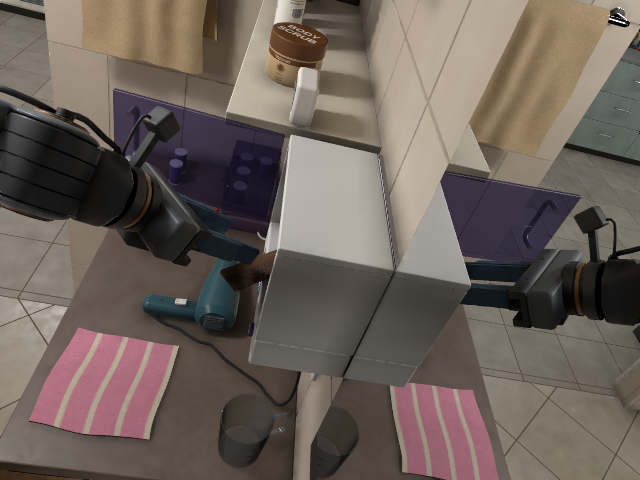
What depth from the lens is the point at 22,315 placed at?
1964mm

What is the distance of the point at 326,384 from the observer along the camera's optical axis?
2.489 feet

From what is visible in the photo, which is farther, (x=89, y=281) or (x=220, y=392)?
(x=89, y=281)

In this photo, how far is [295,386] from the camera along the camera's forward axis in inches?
35.84

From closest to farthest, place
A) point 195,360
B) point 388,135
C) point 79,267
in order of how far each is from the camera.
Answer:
point 388,135
point 195,360
point 79,267

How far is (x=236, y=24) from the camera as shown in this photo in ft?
4.108

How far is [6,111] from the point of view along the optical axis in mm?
401

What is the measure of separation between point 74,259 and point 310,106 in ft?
4.717

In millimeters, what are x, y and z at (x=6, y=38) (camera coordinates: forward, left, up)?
(3550, 2227, 1431)

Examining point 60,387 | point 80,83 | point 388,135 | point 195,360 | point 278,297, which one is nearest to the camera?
point 278,297

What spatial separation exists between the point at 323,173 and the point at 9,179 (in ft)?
1.100

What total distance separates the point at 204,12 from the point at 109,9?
0.218 meters

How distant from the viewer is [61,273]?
215.8 centimetres

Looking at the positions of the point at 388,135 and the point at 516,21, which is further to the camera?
the point at 388,135

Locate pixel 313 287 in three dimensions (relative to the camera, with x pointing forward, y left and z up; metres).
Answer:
(0.529, 0.007, -0.050)

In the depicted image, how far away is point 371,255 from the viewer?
1.709 ft

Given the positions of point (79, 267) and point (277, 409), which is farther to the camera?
point (79, 267)

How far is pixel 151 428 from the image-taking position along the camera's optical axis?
875mm

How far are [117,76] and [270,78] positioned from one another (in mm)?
755

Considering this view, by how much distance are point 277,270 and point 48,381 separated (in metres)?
0.616

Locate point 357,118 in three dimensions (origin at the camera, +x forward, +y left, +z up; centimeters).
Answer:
(75.1, -5.6, 18.3)

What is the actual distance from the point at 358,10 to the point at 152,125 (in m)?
0.859

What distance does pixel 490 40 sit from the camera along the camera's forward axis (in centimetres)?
41.0
